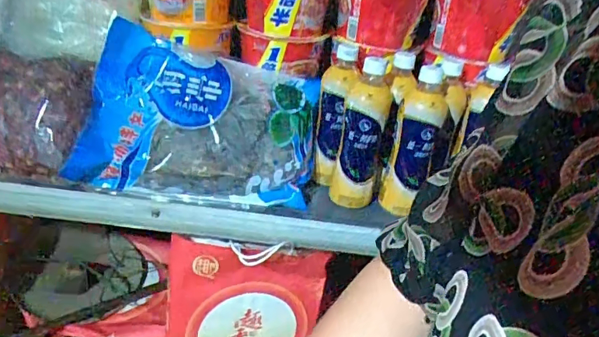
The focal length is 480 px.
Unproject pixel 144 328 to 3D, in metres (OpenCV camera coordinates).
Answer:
(-0.256, 0.264, 0.791)

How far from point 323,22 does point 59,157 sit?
389mm

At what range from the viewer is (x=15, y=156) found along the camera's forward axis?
0.59m

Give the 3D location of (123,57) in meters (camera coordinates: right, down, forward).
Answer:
(-0.220, -0.138, 0.598)

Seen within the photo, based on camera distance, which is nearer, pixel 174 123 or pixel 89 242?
pixel 174 123

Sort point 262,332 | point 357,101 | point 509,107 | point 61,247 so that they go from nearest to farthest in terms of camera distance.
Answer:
point 509,107, point 357,101, point 262,332, point 61,247

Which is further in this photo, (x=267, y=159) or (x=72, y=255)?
(x=72, y=255)

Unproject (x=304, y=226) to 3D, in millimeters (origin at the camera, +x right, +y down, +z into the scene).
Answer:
(6, 77, 632)

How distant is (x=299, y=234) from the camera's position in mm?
634

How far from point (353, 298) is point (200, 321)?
0.40 meters

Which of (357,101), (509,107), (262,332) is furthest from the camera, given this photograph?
(262,332)

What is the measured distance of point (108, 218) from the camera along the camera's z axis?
2.068 feet

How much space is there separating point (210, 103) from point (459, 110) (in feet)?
1.06

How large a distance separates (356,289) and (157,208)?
336 mm

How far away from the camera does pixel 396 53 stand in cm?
62.6

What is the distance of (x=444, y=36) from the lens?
653 millimetres

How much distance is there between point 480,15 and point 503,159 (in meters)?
0.46

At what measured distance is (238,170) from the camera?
634 mm

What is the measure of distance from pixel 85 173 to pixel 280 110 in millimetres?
262

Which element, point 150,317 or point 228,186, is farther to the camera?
point 150,317

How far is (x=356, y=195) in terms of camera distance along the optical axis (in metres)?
0.69

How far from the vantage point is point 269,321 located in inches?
29.50

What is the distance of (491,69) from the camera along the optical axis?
0.62 meters
